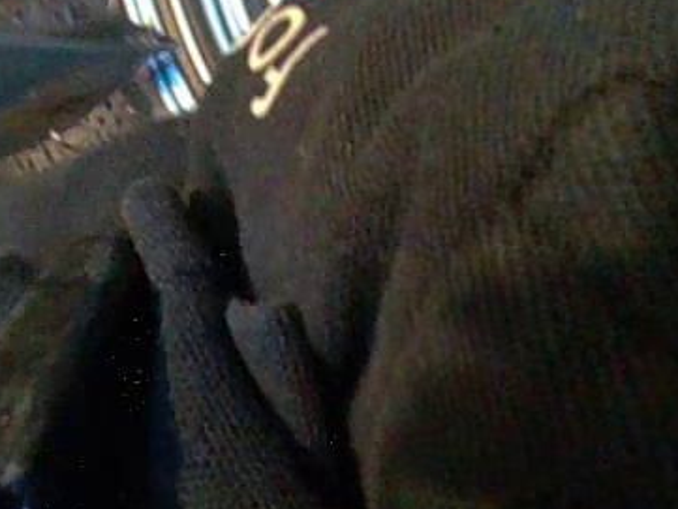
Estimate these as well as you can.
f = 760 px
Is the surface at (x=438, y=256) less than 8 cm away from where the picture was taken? Yes
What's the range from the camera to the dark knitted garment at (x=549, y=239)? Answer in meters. About 0.057 m
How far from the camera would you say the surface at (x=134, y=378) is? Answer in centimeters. About 7.6 cm
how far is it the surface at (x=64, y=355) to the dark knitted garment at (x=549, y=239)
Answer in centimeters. About 4.3 cm
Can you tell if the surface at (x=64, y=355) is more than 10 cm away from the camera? No
